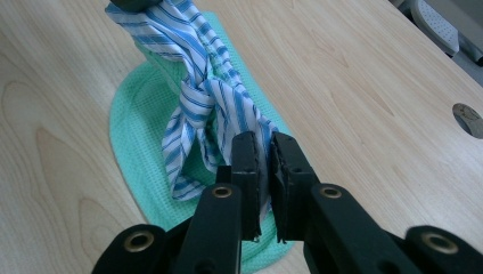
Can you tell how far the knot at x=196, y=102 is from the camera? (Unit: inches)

Somewhere near 4.1 in.

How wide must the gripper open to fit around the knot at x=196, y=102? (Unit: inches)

0.5 in

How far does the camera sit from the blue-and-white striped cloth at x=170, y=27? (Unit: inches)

Approximately 4.1 in.

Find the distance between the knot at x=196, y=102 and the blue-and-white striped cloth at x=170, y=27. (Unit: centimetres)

About 3.3 cm apart.

